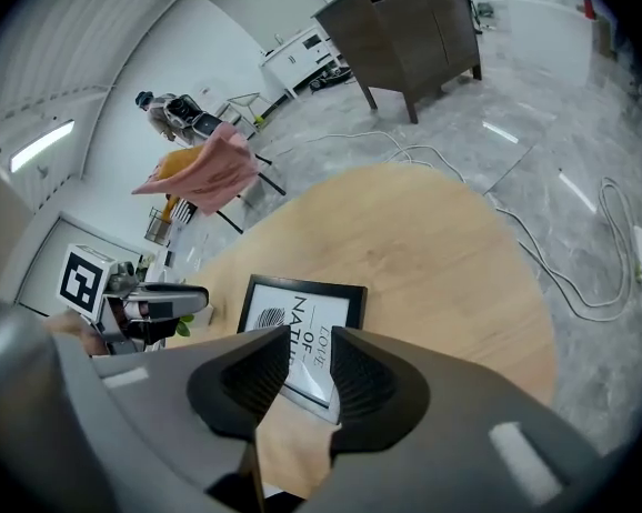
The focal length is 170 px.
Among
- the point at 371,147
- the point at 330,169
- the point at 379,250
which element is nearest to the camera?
the point at 379,250

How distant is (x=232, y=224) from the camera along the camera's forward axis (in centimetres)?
126.2

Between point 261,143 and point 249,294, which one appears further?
point 261,143

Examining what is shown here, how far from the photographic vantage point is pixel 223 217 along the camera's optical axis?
1236 millimetres

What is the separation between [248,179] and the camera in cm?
103.0

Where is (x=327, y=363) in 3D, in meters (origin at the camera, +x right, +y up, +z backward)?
(0.008, -0.123, -0.176)

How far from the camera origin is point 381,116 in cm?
89.8

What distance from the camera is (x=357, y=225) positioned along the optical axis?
226 mm

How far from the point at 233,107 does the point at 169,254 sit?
10.731 ft

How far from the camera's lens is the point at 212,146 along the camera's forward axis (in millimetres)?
720

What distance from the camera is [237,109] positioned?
2006 millimetres

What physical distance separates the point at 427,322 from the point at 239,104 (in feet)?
10.952

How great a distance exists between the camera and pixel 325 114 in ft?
4.191

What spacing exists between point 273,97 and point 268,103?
0.158 metres

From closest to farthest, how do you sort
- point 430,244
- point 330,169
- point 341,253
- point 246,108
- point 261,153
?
point 430,244, point 341,253, point 330,169, point 261,153, point 246,108

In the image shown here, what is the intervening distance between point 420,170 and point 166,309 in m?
0.371

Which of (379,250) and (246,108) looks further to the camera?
(246,108)

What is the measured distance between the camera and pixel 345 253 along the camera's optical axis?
0.222 m

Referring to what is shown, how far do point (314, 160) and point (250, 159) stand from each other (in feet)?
1.510

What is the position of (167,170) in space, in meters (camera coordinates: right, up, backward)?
(-1.089, 0.607, -0.834)

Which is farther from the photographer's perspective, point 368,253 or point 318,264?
point 318,264

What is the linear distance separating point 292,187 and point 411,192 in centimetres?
107.3

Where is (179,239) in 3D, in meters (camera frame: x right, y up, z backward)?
(-2.749, 0.313, -2.636)
